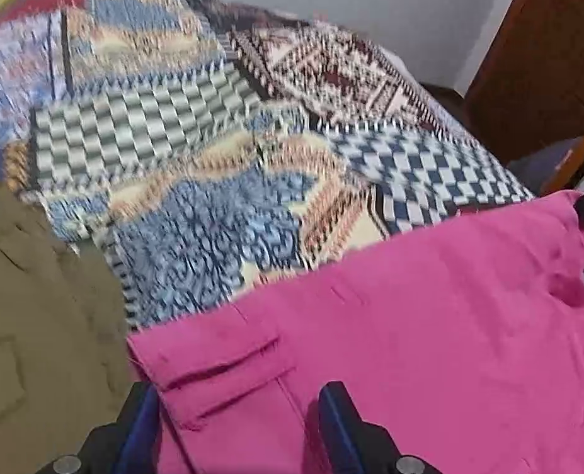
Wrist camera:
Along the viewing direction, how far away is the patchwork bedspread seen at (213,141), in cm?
About 29.4 cm.
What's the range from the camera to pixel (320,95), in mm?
About 352 mm.
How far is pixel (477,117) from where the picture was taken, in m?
About 1.959 m.
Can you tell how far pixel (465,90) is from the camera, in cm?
About 203.0 cm.
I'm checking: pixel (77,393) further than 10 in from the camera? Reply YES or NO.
NO.
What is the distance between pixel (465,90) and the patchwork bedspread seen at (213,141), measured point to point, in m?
About 2.210 m.
